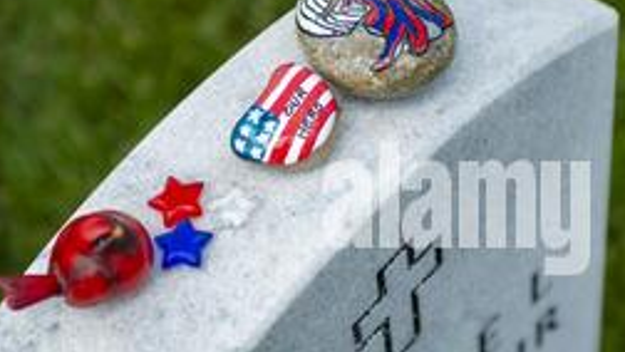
As the crow flies, the small painted pebble @ (375, 30) to the american flag design stone @ (286, 120) is 0.055 meters.
The image puts the engraved cross symbol @ (395, 306) at a depth of 0.880 meters.
The width of the american flag design stone @ (286, 120) is 0.045 meters.
Measured along its longest side, the red glass ornament @ (88, 264) is about 0.062 meters.
The red glass ornament @ (88, 264) appears at a camera distance of 0.780 meters.
